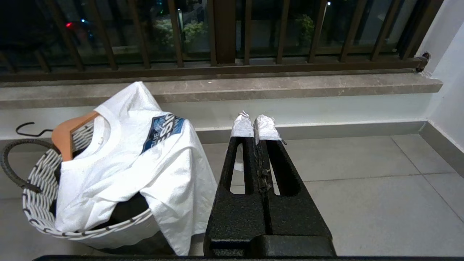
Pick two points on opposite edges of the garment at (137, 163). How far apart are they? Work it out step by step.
True span ~ 33.2 cm
Endpoints: (82, 152), (214, 179)
Span in pixels = sqrt((214 - 82)**2 + (179 - 152)**2) = 135 px
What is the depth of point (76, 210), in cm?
44.6
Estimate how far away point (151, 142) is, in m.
0.570
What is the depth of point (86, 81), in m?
0.890
